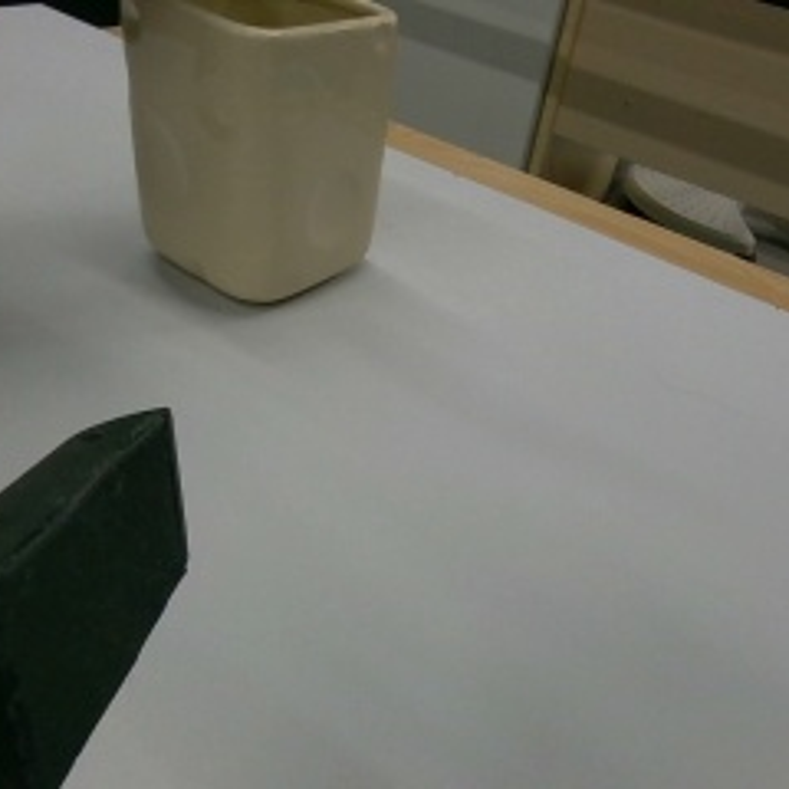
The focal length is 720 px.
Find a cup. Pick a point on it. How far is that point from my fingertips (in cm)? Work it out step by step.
Where the fingertips would meet: pixel (492, 435), depth ≈ 11.2 cm
Cup: pixel (261, 73), depth ≈ 22.9 cm
Ahead = object depth - fingertip depth = 22.9 - 11.2 = 11.7 cm
Right of the fingertips ≈ -6.5 cm
Down from the fingertips ≈ -10.9 cm
Straight-line distance = √(ahead² + right² + down²) = √(11.7² + (-6.5)² + (-10.9)²) = 17.3 cm
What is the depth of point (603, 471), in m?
0.25
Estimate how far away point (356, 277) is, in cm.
32.5
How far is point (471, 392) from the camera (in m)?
0.27
